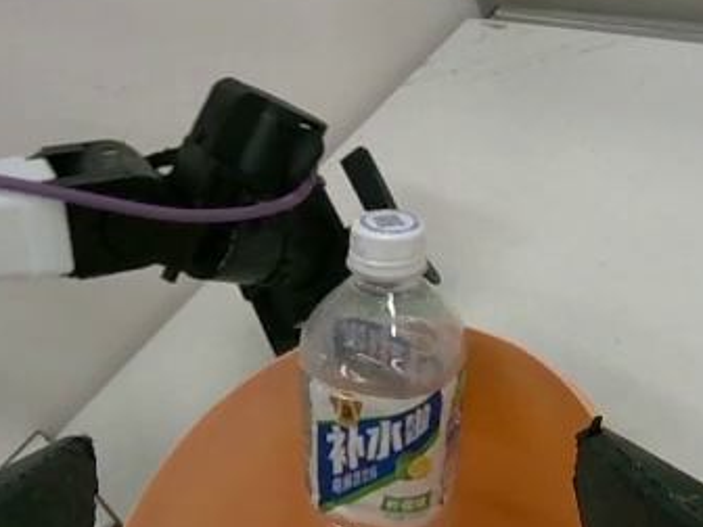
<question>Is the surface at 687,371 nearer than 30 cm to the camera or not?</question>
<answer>no</answer>
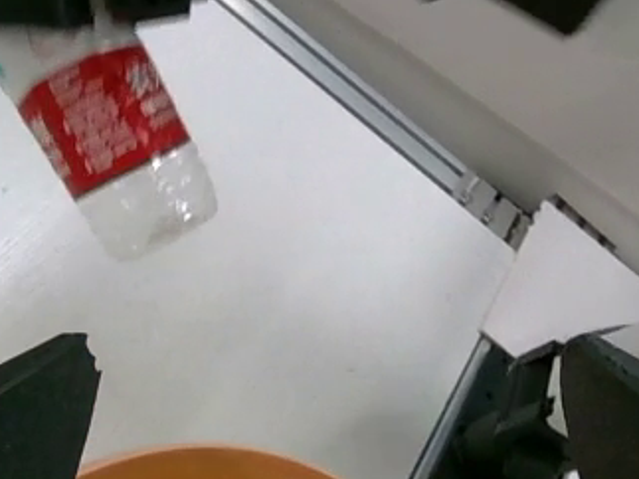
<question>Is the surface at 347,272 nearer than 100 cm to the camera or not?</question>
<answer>yes</answer>
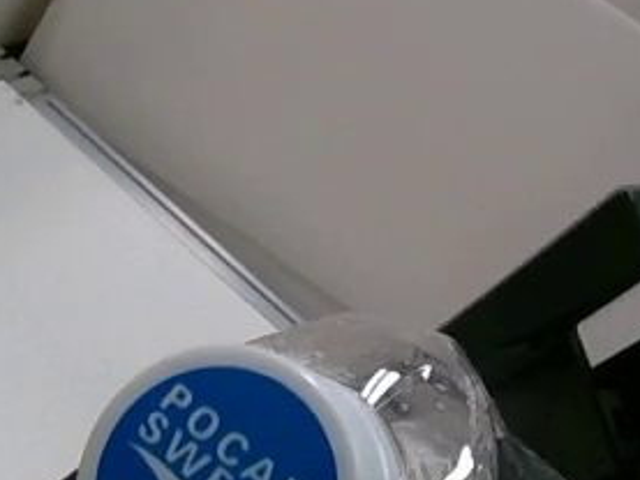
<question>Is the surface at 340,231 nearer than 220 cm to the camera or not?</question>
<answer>yes</answer>
